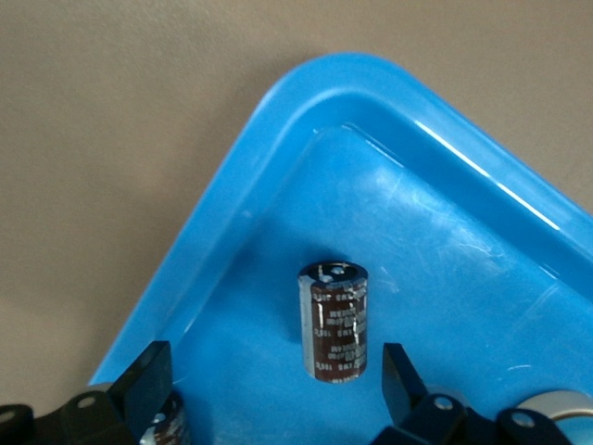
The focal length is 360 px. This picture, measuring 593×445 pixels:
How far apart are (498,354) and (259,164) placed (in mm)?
156

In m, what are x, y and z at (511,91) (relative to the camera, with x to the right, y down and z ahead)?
(0.092, -0.058, 0.153)

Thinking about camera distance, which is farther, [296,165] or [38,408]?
[38,408]

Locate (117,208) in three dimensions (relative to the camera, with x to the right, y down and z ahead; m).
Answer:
(-0.082, -0.008, 0.161)

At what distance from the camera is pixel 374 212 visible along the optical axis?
16.1cm

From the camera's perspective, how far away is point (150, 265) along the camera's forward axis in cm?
16.8

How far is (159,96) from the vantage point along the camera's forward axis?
149 mm

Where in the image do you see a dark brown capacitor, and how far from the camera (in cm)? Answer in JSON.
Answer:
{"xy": [334, 321], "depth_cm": 14.3}

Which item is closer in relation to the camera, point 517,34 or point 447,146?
point 447,146

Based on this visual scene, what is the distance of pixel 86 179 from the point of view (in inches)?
6.18

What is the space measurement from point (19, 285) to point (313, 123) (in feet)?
0.52

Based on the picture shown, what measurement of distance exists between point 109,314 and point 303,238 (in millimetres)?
102

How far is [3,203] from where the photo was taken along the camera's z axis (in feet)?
0.52

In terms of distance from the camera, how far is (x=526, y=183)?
5.10 inches

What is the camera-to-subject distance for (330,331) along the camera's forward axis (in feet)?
0.47

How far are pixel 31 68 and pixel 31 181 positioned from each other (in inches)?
1.85

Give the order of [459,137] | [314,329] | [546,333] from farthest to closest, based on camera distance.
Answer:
1. [546,333]
2. [314,329]
3. [459,137]

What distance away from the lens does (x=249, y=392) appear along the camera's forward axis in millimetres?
185
